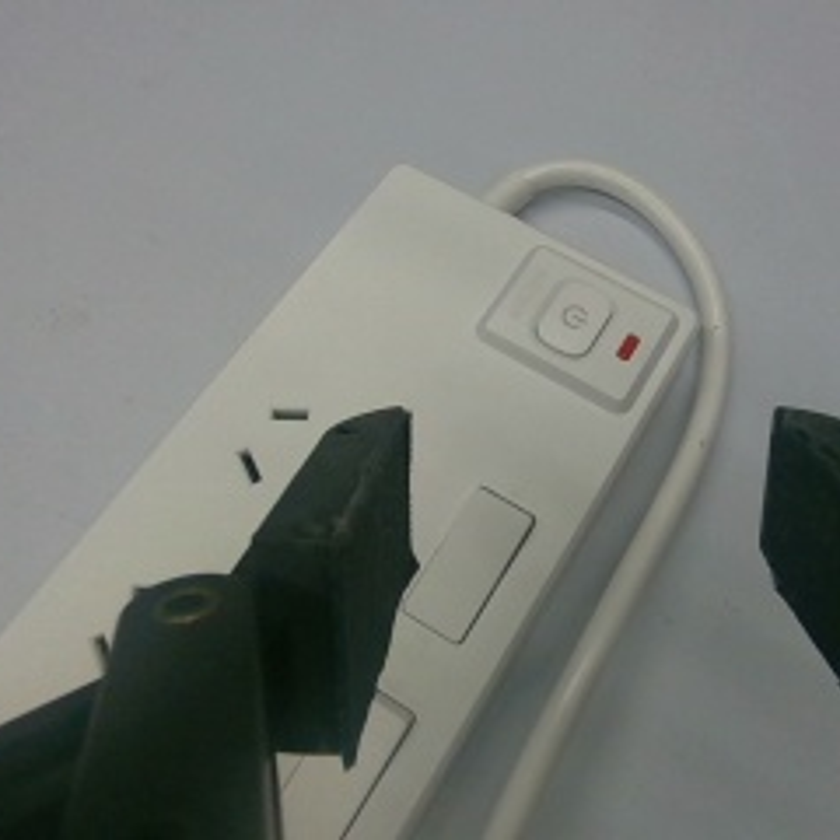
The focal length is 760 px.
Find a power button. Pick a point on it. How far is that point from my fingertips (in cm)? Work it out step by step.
Where the fingertips would meet: pixel (580, 463), depth ≈ 11.2 cm
Power button: pixel (575, 316), depth ≈ 16.9 cm
Forward = object depth - fingertip depth = 16.9 - 11.2 = 5.7 cm
Right of the fingertips ≈ 0.3 cm
Down from the fingertips ≈ -2.9 cm
Distance = sqrt(forward^2 + right^2 + down^2) = sqrt(5.7^2 + 0.3^2 + (-2.9)^2) = 6.4 cm
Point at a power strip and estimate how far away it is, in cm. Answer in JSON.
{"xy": [453, 320], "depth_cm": 17.0}
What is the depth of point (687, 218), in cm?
21.2
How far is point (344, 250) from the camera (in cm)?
17.7
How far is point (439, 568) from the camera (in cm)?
15.0
